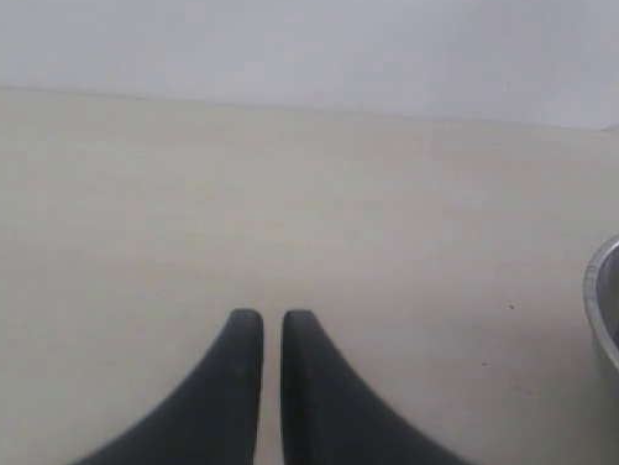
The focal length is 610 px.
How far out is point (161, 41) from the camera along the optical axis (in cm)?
63.3

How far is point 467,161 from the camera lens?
60.7cm

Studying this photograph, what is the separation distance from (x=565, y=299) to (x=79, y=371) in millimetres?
324

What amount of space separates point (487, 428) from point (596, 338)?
0.077 metres

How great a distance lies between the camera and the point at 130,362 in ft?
1.162

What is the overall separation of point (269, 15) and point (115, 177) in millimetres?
236

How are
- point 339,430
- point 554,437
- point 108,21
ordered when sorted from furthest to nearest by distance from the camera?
point 108,21 → point 554,437 → point 339,430

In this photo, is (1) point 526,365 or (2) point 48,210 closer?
(1) point 526,365

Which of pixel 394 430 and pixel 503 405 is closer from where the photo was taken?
pixel 394 430

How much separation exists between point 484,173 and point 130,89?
388 millimetres

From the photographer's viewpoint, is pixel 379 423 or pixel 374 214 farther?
pixel 374 214

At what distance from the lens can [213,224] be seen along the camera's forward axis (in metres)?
0.479

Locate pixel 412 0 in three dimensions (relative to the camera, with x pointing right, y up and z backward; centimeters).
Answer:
(10.2, 23.2, -60.9)

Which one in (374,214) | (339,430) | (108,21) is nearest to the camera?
(339,430)

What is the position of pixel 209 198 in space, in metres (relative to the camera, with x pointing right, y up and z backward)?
(-0.085, 0.029, -0.512)

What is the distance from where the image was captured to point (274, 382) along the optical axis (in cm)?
35.8

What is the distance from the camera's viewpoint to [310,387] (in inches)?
3.37

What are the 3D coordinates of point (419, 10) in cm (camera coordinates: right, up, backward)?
(11.0, 22.4, -61.5)

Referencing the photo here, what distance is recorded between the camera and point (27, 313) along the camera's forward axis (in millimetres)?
380

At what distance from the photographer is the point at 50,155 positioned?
21.66 inches

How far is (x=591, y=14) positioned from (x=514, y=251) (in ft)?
0.966

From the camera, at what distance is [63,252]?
0.433 m

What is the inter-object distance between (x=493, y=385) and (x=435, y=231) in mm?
159
